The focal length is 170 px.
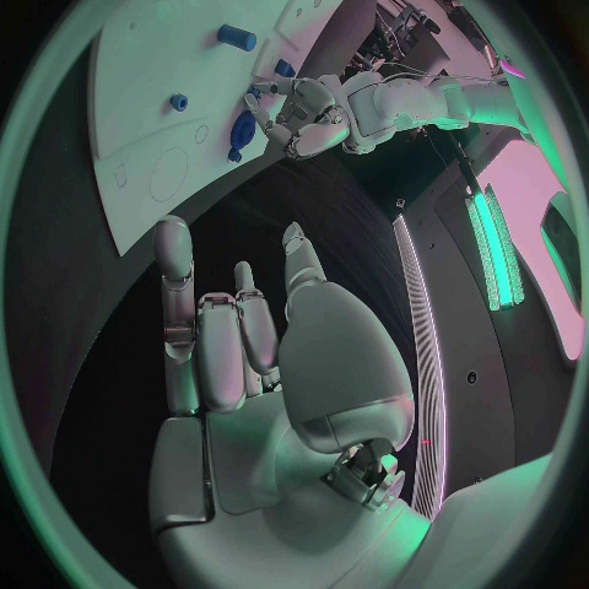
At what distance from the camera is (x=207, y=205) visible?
1.060ft

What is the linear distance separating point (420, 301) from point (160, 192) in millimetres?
2560

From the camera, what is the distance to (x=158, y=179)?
0.148 meters

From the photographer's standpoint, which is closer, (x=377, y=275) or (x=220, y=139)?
(x=220, y=139)

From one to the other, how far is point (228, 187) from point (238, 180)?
0.043 m

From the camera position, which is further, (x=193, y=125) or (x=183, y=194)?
(x=183, y=194)

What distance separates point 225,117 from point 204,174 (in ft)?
0.284

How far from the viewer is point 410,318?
5.810ft

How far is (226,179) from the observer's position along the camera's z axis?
33.4 cm

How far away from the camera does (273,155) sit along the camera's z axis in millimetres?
499

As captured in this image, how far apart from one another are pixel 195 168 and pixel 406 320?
2.151 meters

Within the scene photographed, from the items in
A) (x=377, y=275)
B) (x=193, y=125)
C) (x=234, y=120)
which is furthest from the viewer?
(x=377, y=275)

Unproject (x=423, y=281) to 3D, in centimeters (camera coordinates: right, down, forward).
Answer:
(189.8, -14.1, 189.3)

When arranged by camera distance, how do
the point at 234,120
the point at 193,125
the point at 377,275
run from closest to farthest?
the point at 193,125 < the point at 234,120 < the point at 377,275

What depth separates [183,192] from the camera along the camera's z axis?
0.210 m

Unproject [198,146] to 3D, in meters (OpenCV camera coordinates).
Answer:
(-0.130, -0.167, 0.177)

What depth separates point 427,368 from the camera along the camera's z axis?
53.03 inches

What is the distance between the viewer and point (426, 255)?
1985 millimetres

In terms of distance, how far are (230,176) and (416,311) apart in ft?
7.762

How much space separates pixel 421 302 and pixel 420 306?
50mm

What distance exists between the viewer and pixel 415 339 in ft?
5.366

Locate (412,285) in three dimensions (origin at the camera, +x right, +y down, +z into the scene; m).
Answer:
(1.796, -0.103, 2.030)

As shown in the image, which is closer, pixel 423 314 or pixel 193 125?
pixel 193 125
